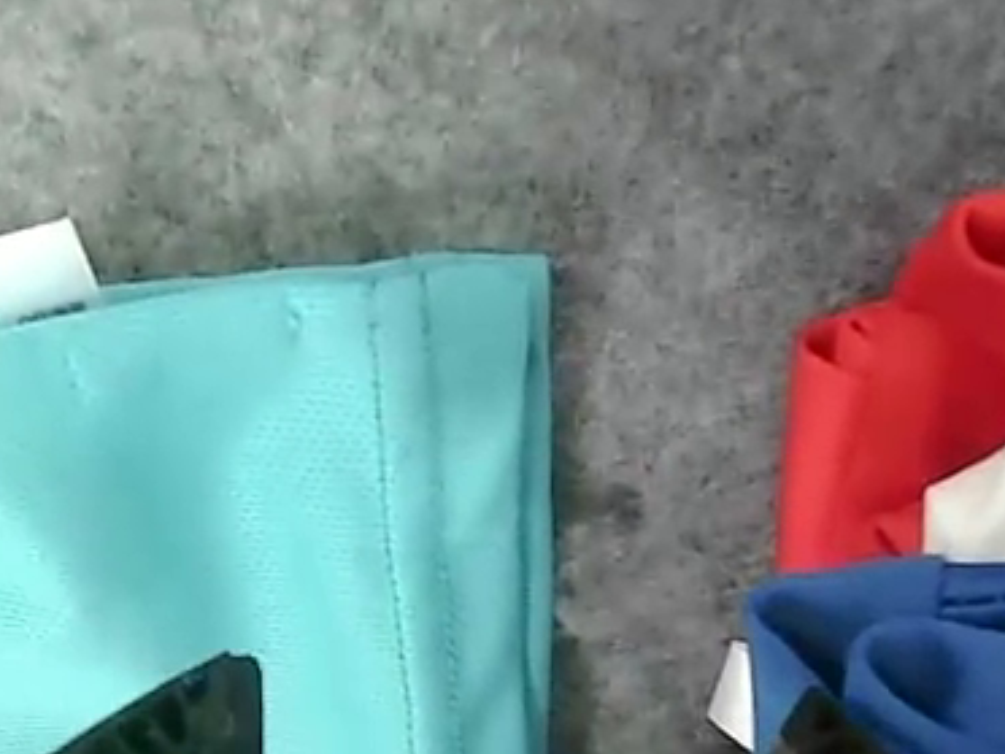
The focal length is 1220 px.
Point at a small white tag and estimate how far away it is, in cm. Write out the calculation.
Location: (25, 260)
Opposite edges: (16, 230), (40, 316)
Apparent span = sqrt((40 - 16)^2 + (316 - 230)^2) = 89 px
Real span ≈ 1.2 cm
Distance = focal length * real span / apparent span = 1220 * 1.2 / 89 = 16.4 cm
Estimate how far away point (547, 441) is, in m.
0.176
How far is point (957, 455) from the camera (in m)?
0.148
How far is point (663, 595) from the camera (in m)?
0.189
